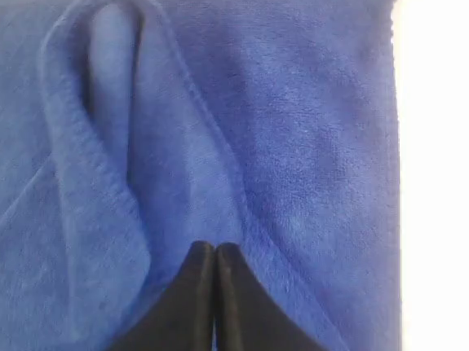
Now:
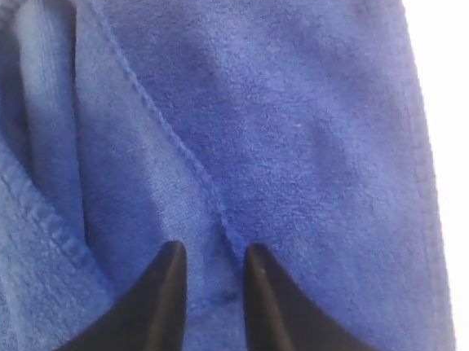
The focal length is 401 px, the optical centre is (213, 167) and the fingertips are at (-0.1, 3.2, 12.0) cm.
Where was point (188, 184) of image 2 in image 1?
[214, 161]
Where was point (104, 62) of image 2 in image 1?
[162, 60]
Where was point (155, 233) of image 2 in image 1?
[184, 196]
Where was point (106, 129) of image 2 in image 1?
[155, 112]
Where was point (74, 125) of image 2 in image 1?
[130, 106]
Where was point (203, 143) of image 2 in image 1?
[229, 135]
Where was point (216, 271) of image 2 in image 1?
[229, 228]
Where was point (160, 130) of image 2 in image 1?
[200, 117]
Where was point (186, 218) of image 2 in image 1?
[210, 187]
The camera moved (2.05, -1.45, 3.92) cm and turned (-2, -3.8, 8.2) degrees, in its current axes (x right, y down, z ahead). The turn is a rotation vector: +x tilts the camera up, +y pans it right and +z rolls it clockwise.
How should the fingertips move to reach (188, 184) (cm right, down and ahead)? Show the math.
Same point in image 1: (214, 161)
Lens distortion: small
Corrected for the turn = (214, 161) rotated by (2, 3.8, -8.2) degrees = (239, 145)
Shift in x = 239 - 188 = 51 px
Pixels from centre = 239 - 213 = 26 px
Depth = (focal length × move right - pixels from centre × move ahead) / shift = (401 × 2.05 - 26 × 3.92) / 51 = (822.05 - 101.92) / 51 = 720.13 / 51 = 14.1 cm
Right of the camera = (x - centre x) × depth / focal length = (188 - 213) × 14.1 / 401 = -0.9 cm
Down from the camera = (y - centre y) × depth / focal length = (184 - 167) × 14.1 / 401 = 0.6 cm
From the fingertips = (right, down, depth) - fingertips = (-0.9, 0.6, 14.1) - (-0.1, 3.2, 12.0) = (-0.8, -2.6, 2.1) cm
Is that point where the fingertips would close? no
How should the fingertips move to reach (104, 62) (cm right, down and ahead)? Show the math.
Same point in image 1: (162, 60)
Lens distortion: small
Corrected for the turn = (162, 60) rotated by (2, 3.8, -8.2) degrees = (173, 52)
Shift in x = 173 - 104 = 69 px
Pixels from centre = 173 - 213 = -40 px
Depth = (focal length × move right - pixels from centre × move ahead) / shift = (401 × 2.05 - (-40) × 3.92) / 69 = (822.05 - (-156.8)) / 69 = 978.85 / 69 = 14.2 cm
Right of the camera = (x - centre x) × depth / focal length = (104 - 213) × 14.2 / 401 = -3.9 cm
Down from the camera = (y - centre y) × depth / focal length = (62 - 167) × 14.2 / 401 = -3.7 cm
From the fingertips = (right, down, depth) - fingertips = (-3.9, -3.7, 14.2) - (-0.1, 3.2, 12.0) = (-3.8, -6.9, 2.2) cm
Is that point where the fingertips would close? no
